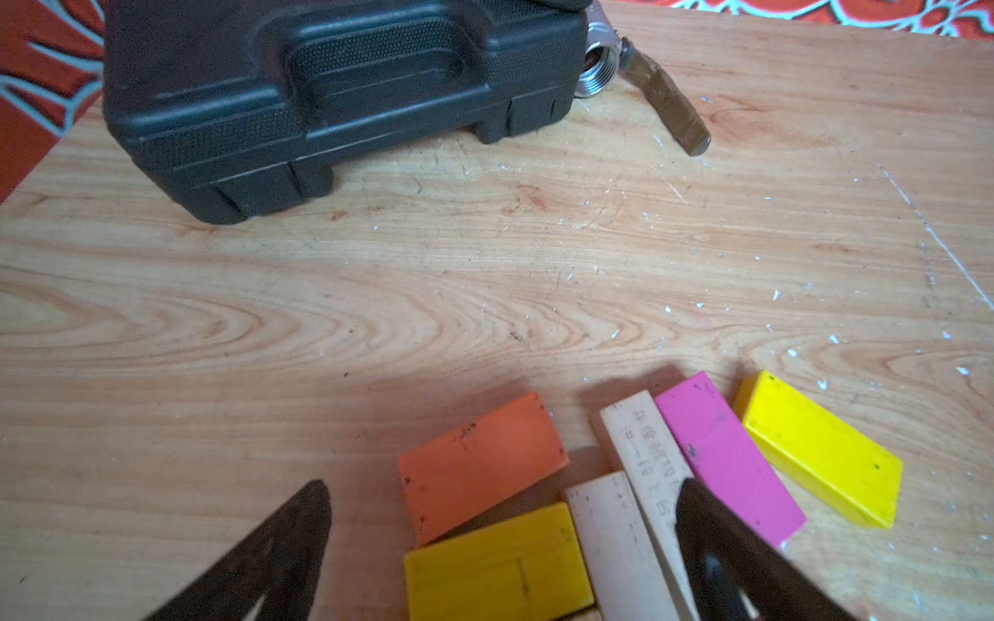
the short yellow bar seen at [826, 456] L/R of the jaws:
right
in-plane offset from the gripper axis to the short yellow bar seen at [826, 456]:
13.2 cm to the right, 2.9 cm down
